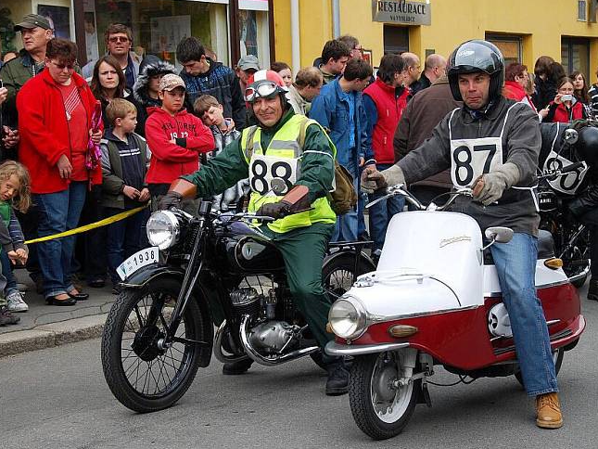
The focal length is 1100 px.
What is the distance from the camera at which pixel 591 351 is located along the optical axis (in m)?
7.49

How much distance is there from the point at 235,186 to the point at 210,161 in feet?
9.52

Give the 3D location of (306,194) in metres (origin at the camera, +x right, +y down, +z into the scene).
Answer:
(0.04, -0.17, 6.08)

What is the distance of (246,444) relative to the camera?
561cm

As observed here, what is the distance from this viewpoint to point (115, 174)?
974 centimetres

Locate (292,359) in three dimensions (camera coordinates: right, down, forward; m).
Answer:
(-0.04, 0.79, 6.41)

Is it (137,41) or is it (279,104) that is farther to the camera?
(137,41)

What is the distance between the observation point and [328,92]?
34.3ft

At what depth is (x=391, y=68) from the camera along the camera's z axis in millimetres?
10677

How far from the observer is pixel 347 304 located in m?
5.35

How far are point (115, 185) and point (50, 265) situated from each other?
0.94m

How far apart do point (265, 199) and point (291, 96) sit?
13.9ft

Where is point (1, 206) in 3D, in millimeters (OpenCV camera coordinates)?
(-2304, -140, 8560)

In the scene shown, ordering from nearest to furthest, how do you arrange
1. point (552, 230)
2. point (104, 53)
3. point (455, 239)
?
point (455, 239)
point (552, 230)
point (104, 53)

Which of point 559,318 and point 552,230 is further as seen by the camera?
point 552,230

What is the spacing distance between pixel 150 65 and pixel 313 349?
457 cm

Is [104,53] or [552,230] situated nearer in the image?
[552,230]

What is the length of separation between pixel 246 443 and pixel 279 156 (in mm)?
1743

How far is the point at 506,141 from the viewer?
5.85 metres

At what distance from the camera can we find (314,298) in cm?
631

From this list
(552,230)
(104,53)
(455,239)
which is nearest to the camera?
(455,239)

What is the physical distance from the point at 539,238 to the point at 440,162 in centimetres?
69

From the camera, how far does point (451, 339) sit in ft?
18.1
